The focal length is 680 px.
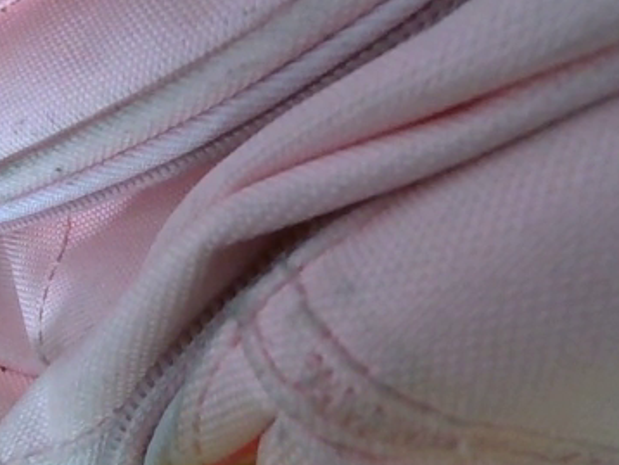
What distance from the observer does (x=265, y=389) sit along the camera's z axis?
5.9 cm

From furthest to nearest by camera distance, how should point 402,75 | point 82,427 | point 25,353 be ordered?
1. point 25,353
2. point 82,427
3. point 402,75

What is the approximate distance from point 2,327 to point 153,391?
0.053 metres

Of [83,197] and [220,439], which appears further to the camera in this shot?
[83,197]

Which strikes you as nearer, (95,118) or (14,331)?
(95,118)

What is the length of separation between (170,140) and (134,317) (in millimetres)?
22

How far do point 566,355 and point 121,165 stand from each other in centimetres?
5.7

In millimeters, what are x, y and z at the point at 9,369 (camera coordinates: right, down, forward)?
(-49, 22, 112)

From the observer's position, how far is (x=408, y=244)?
0.057 m

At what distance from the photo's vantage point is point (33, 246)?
0.106 metres

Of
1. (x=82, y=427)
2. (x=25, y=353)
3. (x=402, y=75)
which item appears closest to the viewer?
(x=402, y=75)

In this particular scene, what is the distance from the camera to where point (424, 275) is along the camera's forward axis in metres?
0.055

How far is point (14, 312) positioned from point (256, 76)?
0.208 ft

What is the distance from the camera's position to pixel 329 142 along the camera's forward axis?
0.062m

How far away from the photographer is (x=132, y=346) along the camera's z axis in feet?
0.232

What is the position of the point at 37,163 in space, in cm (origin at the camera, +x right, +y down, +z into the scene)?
(-3.6, -0.9, 9.1)

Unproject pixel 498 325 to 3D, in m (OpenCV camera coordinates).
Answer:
(0.015, 0.008, 0.055)

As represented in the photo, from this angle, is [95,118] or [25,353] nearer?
[95,118]

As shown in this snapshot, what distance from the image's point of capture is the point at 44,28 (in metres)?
0.086

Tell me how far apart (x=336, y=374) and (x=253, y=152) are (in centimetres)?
2.3

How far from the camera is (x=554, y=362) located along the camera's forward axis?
56mm

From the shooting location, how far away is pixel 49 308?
0.347 feet
